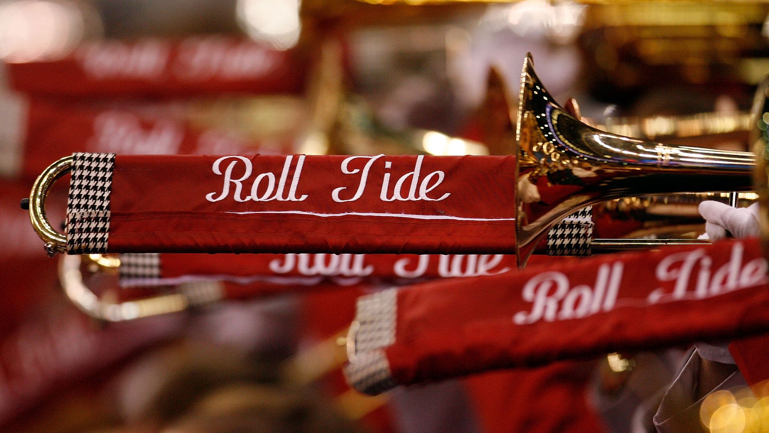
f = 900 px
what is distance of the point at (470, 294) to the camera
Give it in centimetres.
about 85.0 cm
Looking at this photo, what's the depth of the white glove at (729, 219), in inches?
about 33.8 in
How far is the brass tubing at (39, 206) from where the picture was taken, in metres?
about 0.886 m
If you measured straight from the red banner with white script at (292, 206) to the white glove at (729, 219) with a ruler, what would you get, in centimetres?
about 42.2 cm
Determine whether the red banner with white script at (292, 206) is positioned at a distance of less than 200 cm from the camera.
yep
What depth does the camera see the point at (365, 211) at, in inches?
about 34.6 in
